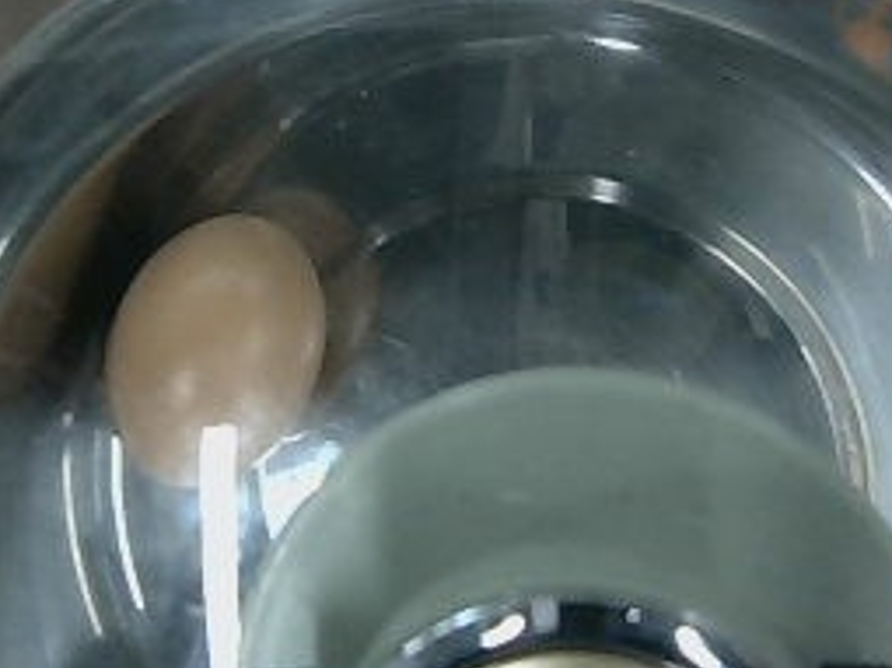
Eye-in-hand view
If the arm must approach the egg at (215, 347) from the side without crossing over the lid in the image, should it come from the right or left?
left

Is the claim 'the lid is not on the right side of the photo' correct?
no

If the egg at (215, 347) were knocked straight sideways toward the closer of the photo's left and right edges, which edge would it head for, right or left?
left

